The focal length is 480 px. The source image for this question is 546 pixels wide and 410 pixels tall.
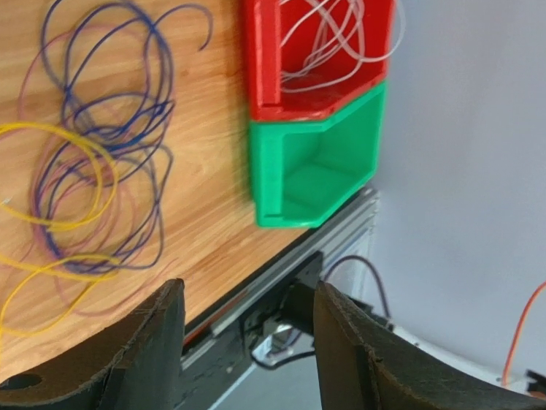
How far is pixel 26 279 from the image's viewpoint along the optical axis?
0.321 meters

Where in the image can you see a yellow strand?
(14, 199)

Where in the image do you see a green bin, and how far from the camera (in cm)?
[293,184], 58.3 cm

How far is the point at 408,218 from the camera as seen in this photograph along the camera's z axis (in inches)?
34.38

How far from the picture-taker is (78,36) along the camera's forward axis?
1.001 ft

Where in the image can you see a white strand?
(336, 31)

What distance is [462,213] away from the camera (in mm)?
813

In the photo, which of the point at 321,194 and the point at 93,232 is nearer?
the point at 93,232

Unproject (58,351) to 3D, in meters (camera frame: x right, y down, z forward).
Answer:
(-0.172, 0.118, 0.366)

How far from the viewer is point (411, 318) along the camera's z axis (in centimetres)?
95.5

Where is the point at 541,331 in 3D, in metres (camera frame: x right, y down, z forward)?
(0.461, 0.218, 0.820)

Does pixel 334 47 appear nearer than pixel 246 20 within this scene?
No

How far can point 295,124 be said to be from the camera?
0.451 m

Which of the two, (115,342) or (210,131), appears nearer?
(115,342)

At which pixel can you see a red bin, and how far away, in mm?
(260, 63), 420 mm

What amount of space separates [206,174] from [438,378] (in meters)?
0.399

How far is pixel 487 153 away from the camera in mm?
753

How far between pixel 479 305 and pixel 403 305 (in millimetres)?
148

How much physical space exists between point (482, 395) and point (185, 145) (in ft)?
1.253

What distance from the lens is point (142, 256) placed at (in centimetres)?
41.6

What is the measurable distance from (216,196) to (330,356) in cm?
37.8
